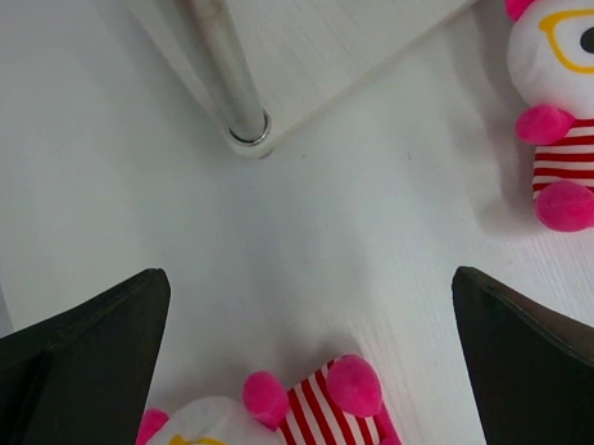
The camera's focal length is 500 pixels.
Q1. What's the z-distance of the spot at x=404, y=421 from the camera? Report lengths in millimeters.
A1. 394 mm.

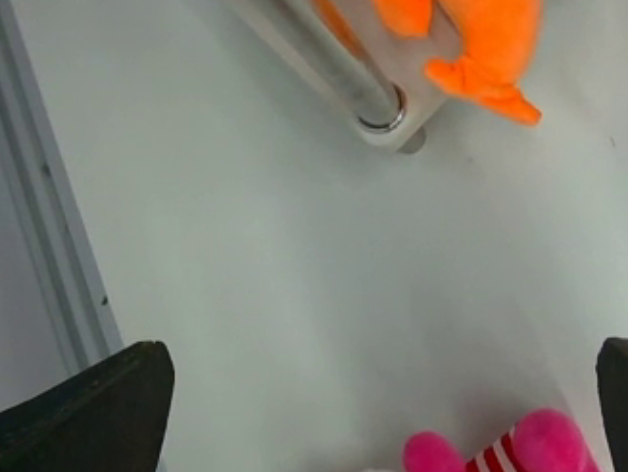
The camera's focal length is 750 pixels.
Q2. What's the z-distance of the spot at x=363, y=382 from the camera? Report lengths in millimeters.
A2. 468 mm.

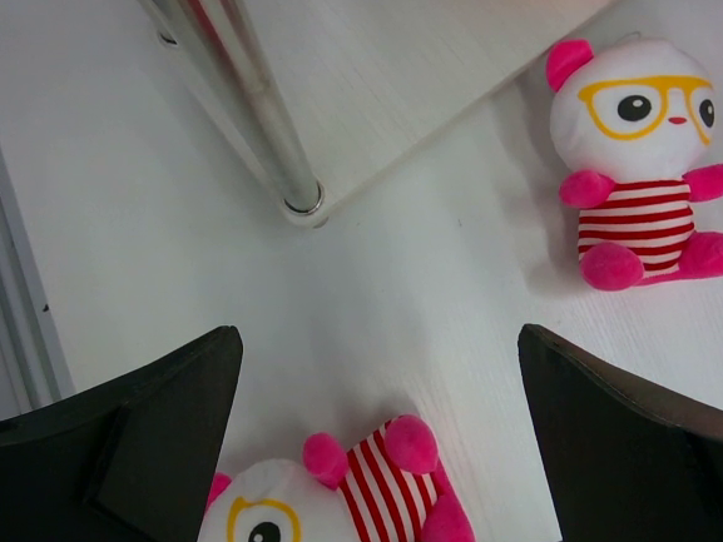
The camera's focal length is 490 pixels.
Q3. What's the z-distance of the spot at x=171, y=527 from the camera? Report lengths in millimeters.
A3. 103 mm.

